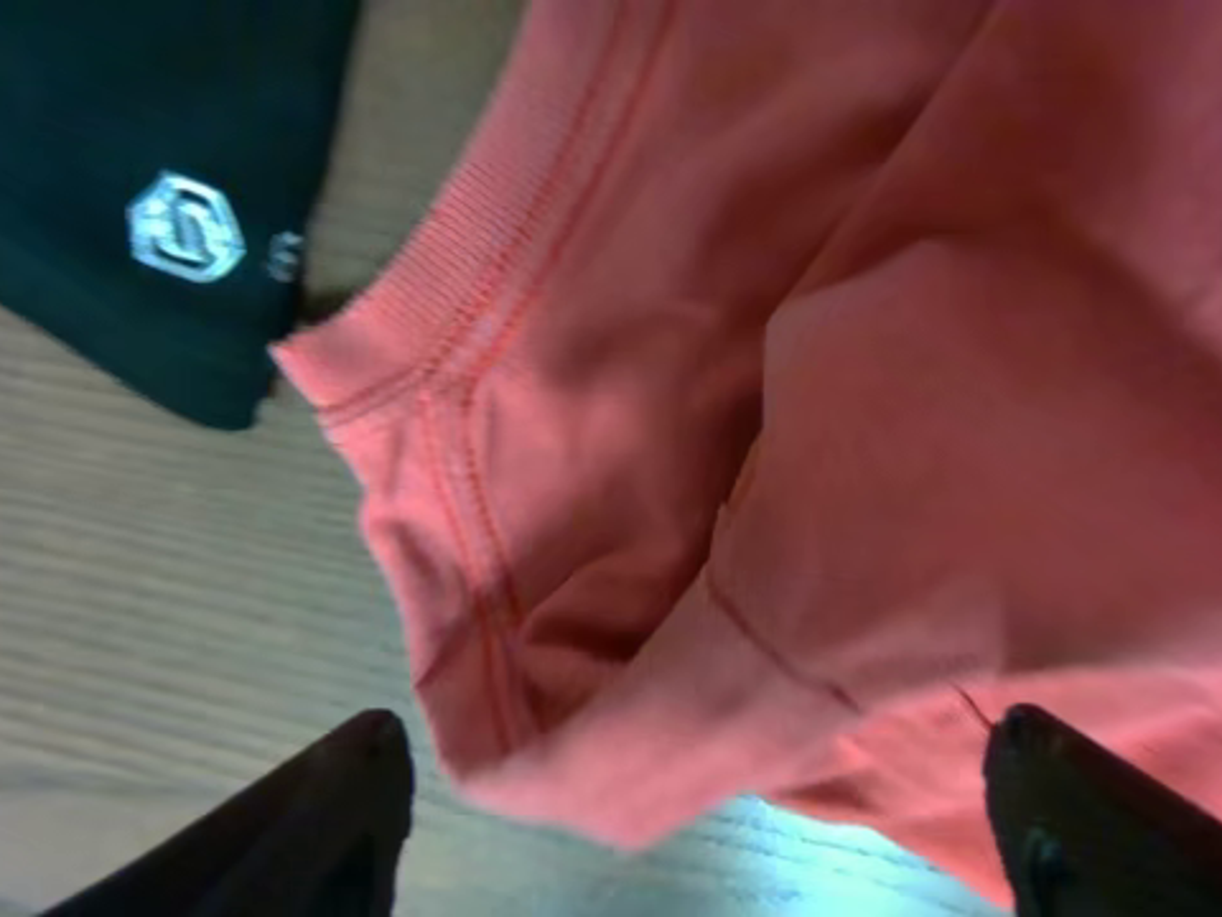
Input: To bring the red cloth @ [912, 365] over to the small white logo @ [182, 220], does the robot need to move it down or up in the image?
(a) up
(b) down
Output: (a)
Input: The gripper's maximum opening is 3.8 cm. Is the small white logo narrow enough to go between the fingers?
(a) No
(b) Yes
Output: (b)
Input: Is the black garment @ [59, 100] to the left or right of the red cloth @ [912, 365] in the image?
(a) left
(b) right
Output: (a)
